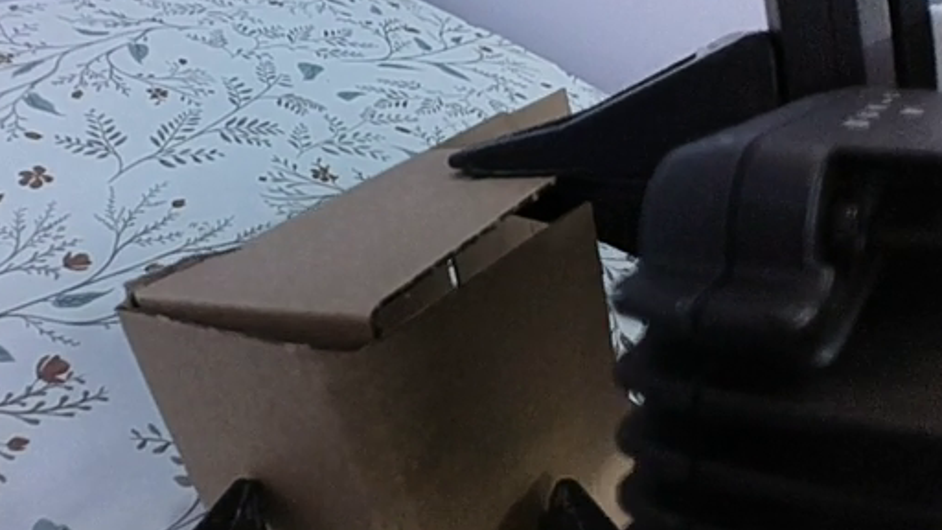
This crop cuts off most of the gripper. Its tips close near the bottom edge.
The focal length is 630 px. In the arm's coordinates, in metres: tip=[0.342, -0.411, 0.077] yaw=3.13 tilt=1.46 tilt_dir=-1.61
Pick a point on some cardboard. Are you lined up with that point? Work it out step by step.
Cardboard: at (396, 357)
Spot straight below the gripper: (407, 514)
Gap right in the image ≈ -0.011 m
Gap up in the image ≈ 0.004 m
Image right, in the arm's axes = (cos(yaw), sin(yaw)) = (cos(3.13), sin(3.13)) = (-1.000, 0.012)
Image up, in the arm's axes = (-sin(yaw), cos(yaw)) = (-0.012, -1.000)
Move = gap right × image right + gap up × image up = -0.011 × (-1.000, 0.012) + 0.004 × (-0.012, -1.000) = (0.011, -0.004) m
New position = tip + move = (0.342, -0.411) + (0.011, -0.004) = (0.353, -0.415) m
Length of the move = √(0.011² + (-0.004)²) = 0.012 m
Lined up (within 0.02 m)? 0.012 < 0.02, so yes
